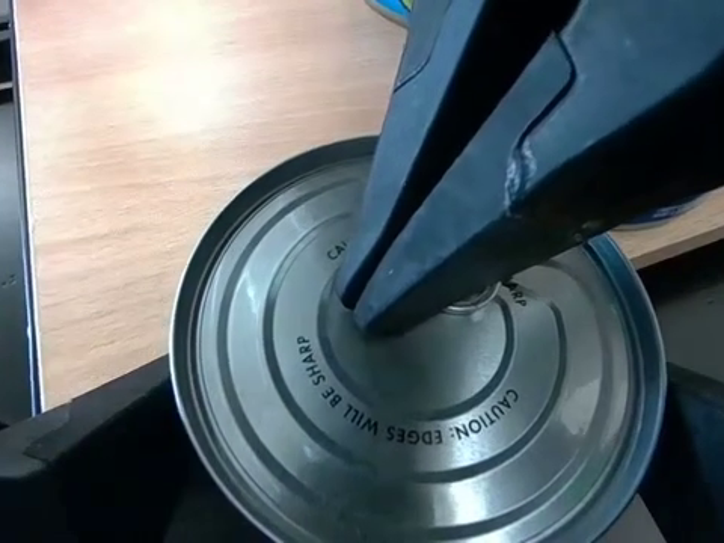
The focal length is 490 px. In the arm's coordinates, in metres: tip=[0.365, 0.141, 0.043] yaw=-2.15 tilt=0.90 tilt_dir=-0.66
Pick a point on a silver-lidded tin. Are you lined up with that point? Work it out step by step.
Silver-lidded tin: pixel (465, 430)
Going straight down, the gripper lands at: (405, 361)
Gap right in the image: about 0.005 m
Gap up in the image: about -0.021 m
Image right, in the arm's axes = (cos(yaw), sin(yaw)) = (cos(-2.15), sin(-2.15)) = (-0.547, -0.837)
Image up, in the arm's axes = (-sin(yaw), cos(yaw)) = (0.837, -0.547)
Move = gap right * image right + gap up * image up = 0.005 * (-0.547, -0.837) + (-0.021) * (0.837, -0.547) = (-0.020, 0.007) m
Target = tip + move = (0.365, 0.141) + (-0.020, 0.007) = (0.345, 0.148) m
Distance to move = sqrt((-0.020)^2 + 0.007^2) = 0.021 m
Lined up (within 0.02 m)? 0.021 >= 0.02, so no
